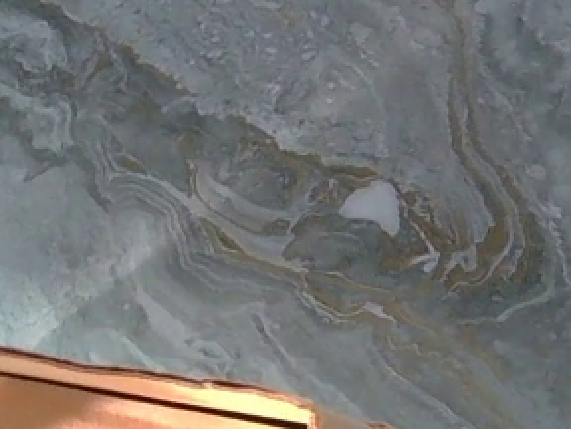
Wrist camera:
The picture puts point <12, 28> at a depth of 342 millimeters.
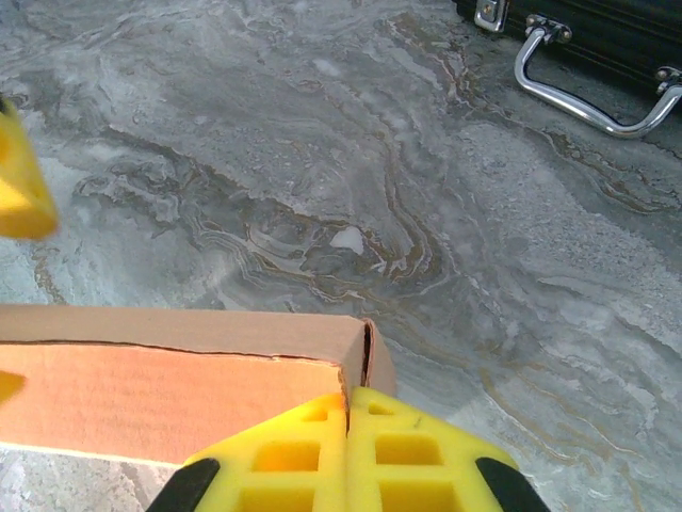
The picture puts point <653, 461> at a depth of 172 millimeters.
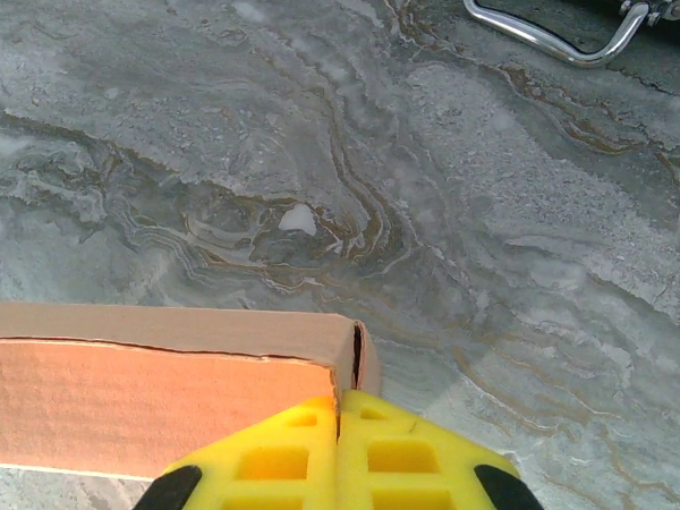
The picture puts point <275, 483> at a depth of 60 millimeters.
